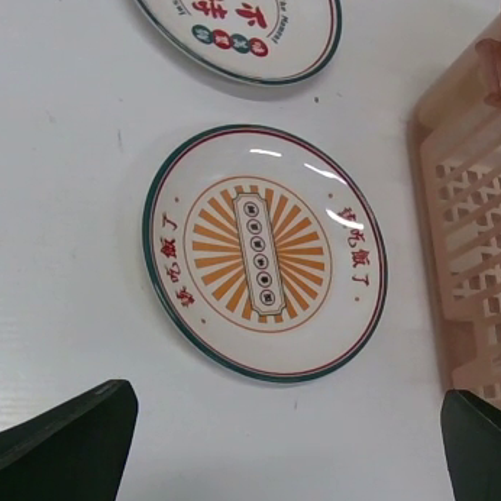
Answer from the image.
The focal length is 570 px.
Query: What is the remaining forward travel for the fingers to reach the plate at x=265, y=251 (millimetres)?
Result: about 243 millimeters
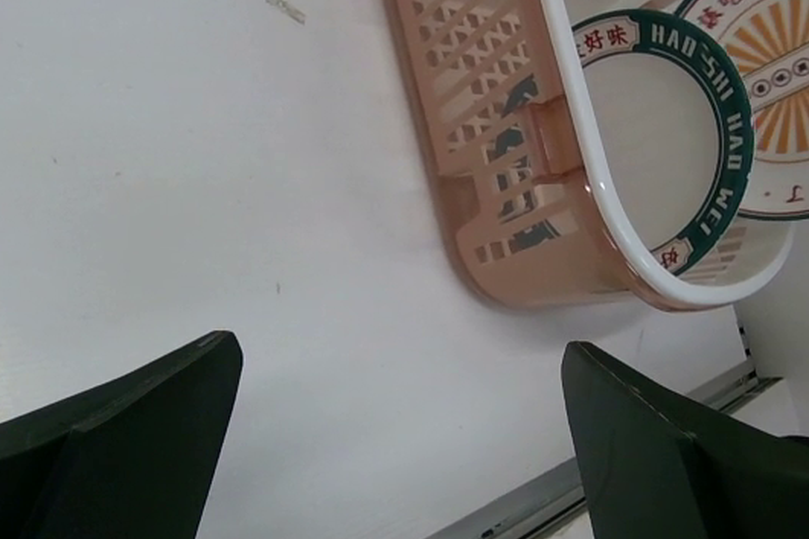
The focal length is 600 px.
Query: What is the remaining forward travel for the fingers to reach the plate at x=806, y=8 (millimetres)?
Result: about 325 millimeters
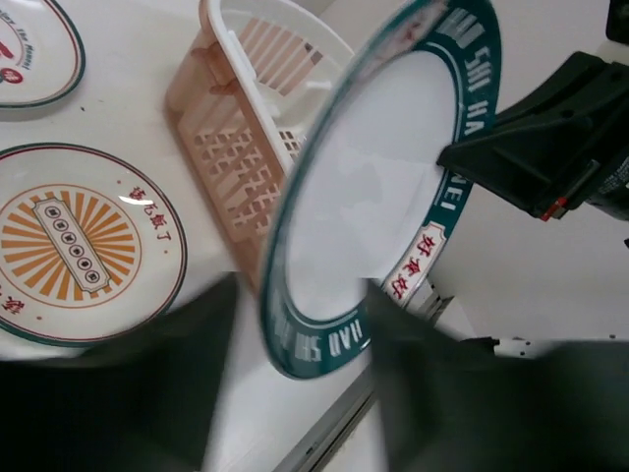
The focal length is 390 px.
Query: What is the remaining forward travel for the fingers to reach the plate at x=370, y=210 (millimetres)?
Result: about 76 millimeters
